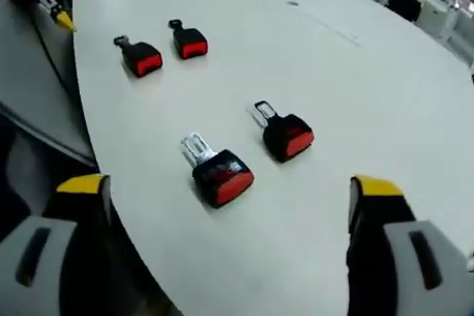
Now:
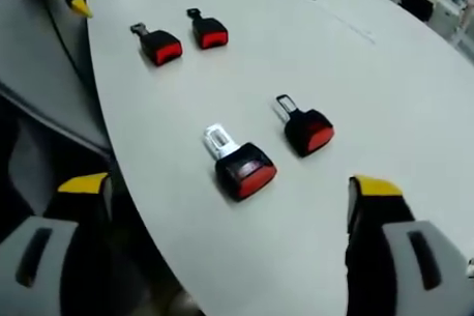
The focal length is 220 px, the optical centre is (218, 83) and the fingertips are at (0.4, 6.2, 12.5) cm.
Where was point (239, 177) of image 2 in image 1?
[216, 184]
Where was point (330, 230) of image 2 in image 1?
[316, 234]
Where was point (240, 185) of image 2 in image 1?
[217, 192]
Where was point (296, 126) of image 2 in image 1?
[274, 132]
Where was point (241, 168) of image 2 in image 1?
[218, 175]
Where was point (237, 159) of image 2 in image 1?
[213, 166]
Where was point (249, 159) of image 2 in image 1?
[226, 165]
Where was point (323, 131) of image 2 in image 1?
[302, 135]
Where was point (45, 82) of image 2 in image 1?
[29, 96]
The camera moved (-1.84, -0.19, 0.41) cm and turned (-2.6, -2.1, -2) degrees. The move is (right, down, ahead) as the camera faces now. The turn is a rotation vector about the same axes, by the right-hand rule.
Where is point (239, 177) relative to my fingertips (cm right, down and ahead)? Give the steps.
Match in image 1: (216, 184)
Lens distortion: too large to triangulate
Estimated depth ≈ 19.4 cm
Right of the camera ≈ 2.0 cm
Down from the camera ≈ 9.0 cm
Offset = (right, down, depth) - fingertips = (2.0, 9.0, 19.4) - (0.4, 6.2, 12.5) = (1.6, 2.8, 6.9) cm
Between the fingers? no
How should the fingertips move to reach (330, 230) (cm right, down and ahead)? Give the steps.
Match in image 1: (316, 234)
Lens distortion: too large to triangulate
Estimated depth ≈ 17.1 cm
Right of the camera ≈ 11.8 cm
Down from the camera ≈ 15.6 cm
Offset = (right, down, depth) - fingertips = (11.8, 15.6, 17.1) - (0.4, 6.2, 12.5) = (11.4, 9.4, 4.6) cm
Between the fingers? no
